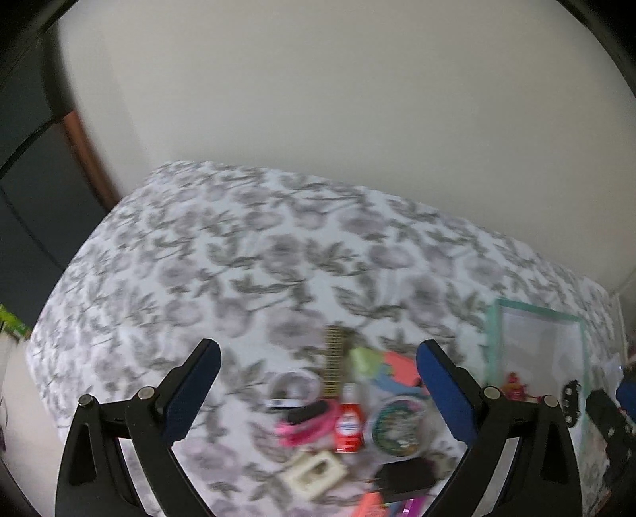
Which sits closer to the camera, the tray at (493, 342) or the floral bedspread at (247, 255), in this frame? tray
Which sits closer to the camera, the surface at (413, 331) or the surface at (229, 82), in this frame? surface at (413, 331)
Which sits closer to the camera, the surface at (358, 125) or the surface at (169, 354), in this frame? surface at (169, 354)
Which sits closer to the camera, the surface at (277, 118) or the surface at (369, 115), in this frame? surface at (369, 115)
